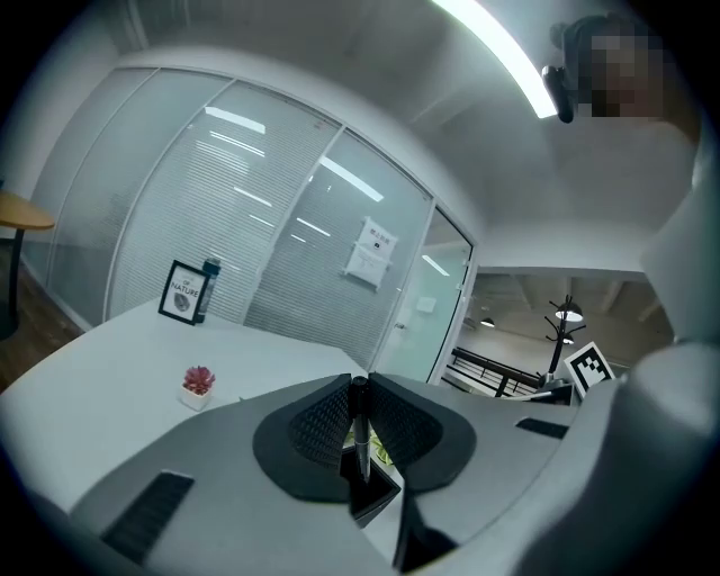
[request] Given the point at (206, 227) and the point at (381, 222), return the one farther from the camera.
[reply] the point at (381, 222)
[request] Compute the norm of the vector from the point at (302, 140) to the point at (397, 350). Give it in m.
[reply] 2.50 m
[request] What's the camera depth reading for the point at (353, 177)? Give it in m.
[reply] 1.21 m
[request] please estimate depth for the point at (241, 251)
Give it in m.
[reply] 0.93 m
